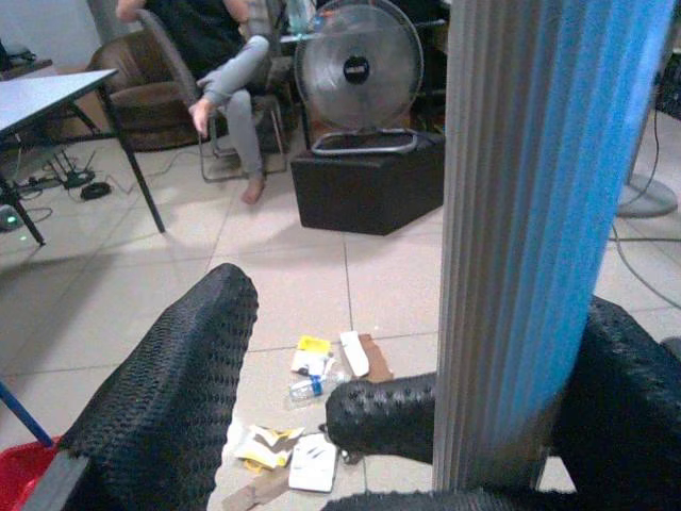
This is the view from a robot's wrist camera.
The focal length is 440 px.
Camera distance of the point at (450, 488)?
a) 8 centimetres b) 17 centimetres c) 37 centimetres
a) 8 centimetres
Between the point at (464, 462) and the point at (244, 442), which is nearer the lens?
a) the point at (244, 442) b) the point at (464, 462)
b) the point at (464, 462)
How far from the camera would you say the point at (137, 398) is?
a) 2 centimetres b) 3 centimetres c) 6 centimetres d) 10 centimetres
c) 6 centimetres
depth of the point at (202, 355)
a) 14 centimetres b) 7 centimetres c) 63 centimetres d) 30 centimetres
b) 7 centimetres
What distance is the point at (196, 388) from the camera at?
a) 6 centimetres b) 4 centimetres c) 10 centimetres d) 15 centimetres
a) 6 centimetres
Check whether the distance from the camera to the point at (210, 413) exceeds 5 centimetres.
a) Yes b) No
a) Yes
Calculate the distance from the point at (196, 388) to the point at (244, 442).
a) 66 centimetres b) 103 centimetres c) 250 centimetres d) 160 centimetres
b) 103 centimetres
